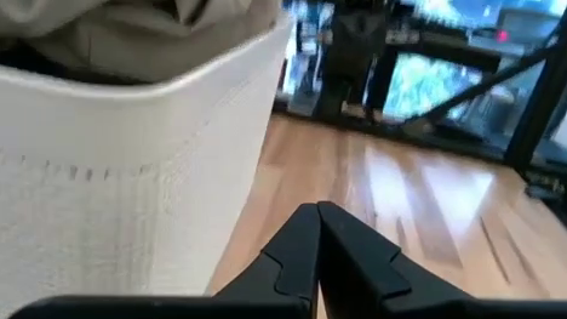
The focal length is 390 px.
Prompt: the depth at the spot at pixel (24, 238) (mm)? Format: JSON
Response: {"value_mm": 135}

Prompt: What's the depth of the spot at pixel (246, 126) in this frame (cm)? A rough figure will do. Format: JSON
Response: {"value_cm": 28}

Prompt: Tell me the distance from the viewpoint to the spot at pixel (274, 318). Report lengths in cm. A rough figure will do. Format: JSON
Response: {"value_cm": 3}

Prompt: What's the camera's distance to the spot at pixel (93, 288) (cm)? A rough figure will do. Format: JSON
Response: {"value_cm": 14}

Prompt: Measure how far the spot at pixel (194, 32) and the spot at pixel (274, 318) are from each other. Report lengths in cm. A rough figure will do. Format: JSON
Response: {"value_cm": 22}

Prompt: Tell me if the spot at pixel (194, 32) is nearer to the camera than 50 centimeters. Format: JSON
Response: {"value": true}

